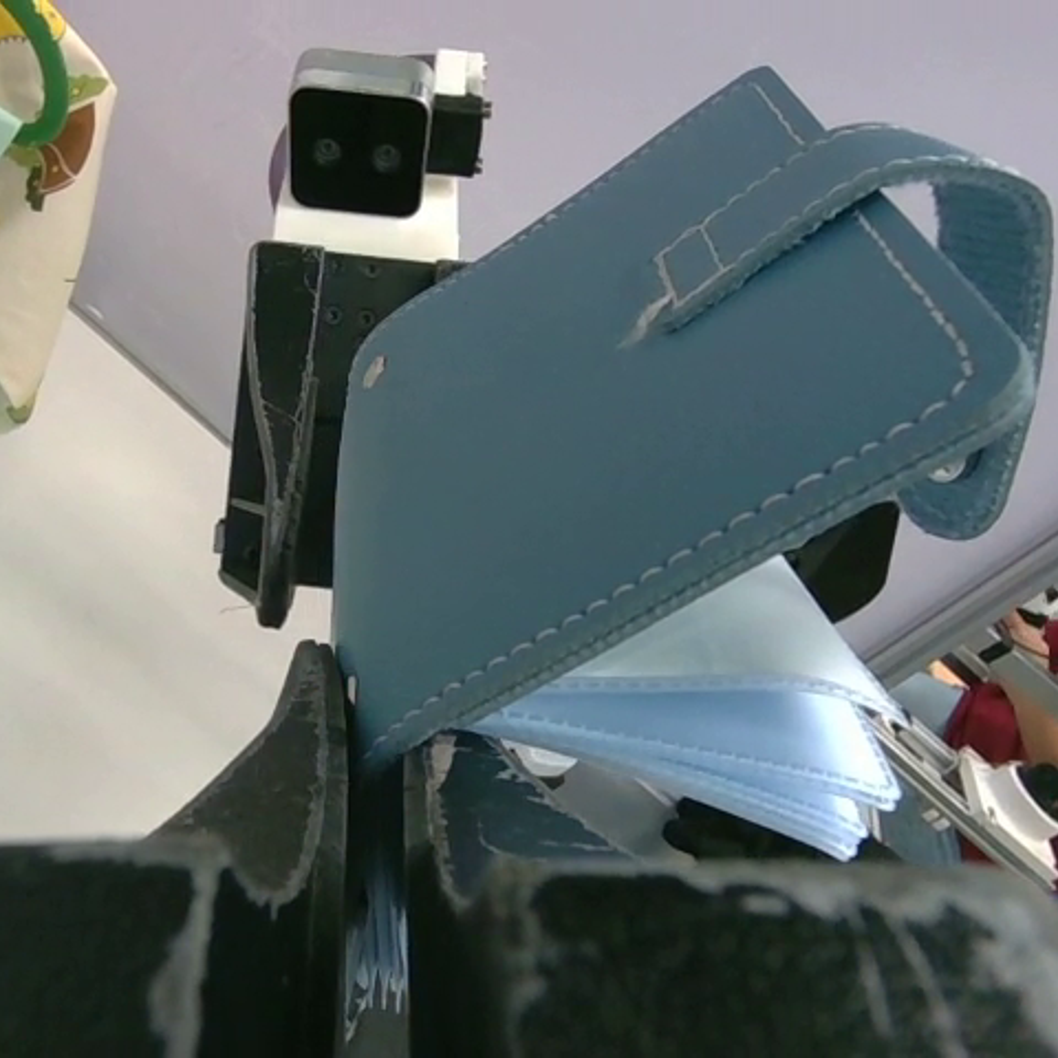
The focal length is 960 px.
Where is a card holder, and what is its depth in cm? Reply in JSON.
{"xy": [713, 364], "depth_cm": 10.3}
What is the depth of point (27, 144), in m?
0.482
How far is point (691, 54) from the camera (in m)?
0.737
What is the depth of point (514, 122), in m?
0.800
